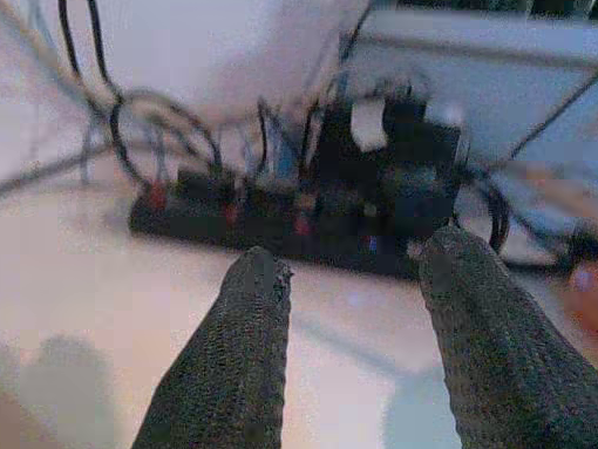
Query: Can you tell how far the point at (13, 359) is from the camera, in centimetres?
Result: That's 19.9 cm.
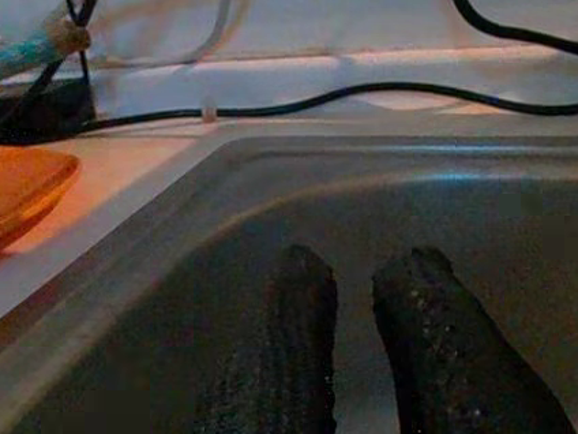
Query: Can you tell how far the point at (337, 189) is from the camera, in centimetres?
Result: That's 27.9 cm.
